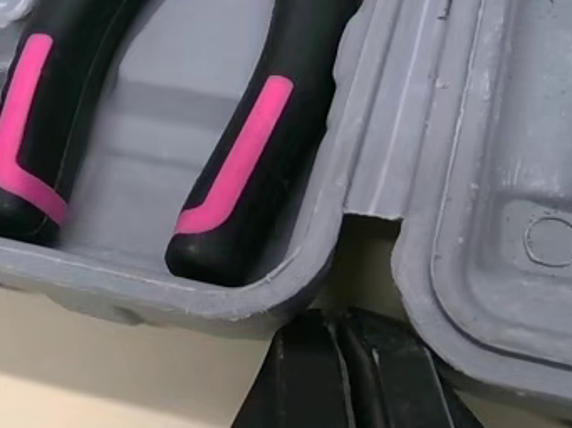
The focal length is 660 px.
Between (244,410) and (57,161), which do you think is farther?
(57,161)

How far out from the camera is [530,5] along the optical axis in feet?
0.35

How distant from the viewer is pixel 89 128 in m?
0.12

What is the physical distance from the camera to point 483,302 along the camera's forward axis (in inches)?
3.11

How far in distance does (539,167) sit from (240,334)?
0.160ft

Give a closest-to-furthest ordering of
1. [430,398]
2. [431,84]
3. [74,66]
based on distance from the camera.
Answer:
[430,398] < [431,84] < [74,66]

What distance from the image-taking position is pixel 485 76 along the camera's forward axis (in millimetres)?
89

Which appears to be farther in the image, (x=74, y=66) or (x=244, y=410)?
(x=74, y=66)

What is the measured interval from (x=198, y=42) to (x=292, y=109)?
0.03 meters

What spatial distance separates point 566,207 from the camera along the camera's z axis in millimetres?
92

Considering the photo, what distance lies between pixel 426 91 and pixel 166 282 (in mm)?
43

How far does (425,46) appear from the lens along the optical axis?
9.3 cm

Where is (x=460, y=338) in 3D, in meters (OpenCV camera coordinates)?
(0.020, 0.014, 0.076)

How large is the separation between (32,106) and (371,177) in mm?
56

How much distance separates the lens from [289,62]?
100mm

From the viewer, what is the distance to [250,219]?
0.09m

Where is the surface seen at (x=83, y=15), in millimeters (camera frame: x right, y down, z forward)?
(-34, -33, 113)

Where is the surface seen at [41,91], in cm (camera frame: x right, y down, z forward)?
(-3.9, -2.0, 10.6)

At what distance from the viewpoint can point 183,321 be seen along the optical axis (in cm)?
9.0

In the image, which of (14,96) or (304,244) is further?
(14,96)

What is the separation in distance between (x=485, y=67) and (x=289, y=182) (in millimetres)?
32

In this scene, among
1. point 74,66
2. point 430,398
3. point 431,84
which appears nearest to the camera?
point 430,398

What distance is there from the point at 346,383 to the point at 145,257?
44mm
